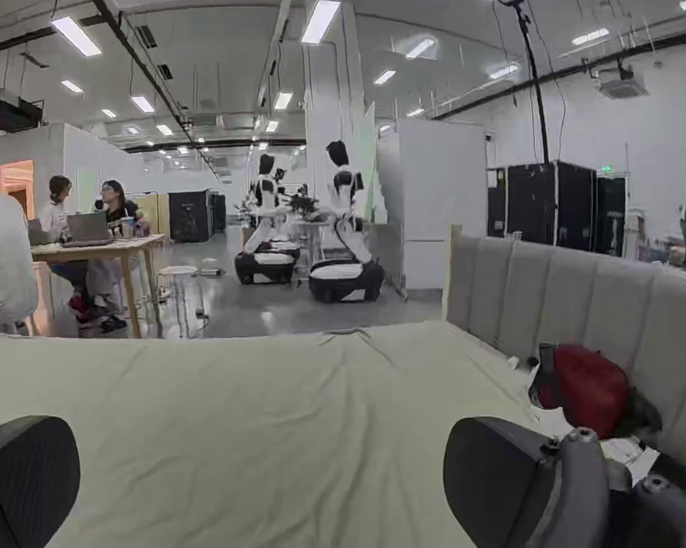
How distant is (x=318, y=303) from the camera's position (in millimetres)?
3210

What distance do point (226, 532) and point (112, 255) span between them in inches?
67.61

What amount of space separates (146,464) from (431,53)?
896.1cm

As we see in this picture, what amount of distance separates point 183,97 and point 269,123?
271.1 cm

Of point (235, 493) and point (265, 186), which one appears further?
point (265, 186)

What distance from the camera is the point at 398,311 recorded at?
2969 mm

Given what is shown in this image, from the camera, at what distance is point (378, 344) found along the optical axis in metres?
1.103

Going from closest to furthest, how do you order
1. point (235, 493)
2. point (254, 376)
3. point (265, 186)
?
point (235, 493), point (254, 376), point (265, 186)

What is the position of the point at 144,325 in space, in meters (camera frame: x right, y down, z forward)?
(-1.664, 0.462, 2.420)

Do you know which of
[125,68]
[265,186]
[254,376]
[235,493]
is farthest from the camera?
[125,68]

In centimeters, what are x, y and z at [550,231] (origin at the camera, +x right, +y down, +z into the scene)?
(257.6, -47.5, 358.9)

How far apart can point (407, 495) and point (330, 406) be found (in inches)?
12.08

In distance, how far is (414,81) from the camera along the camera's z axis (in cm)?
817.5

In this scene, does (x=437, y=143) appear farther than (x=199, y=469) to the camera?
Yes

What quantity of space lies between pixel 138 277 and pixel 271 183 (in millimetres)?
1848

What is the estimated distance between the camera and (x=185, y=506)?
394 millimetres

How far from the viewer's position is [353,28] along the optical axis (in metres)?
5.359

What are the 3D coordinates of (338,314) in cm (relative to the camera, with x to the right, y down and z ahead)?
(-3.8, 35.0, 287.6)

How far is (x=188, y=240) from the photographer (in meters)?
7.733

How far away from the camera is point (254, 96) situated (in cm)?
811.3

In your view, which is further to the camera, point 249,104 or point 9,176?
point 249,104

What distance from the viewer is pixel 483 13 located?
523.6 centimetres

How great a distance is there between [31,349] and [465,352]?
4.855 feet
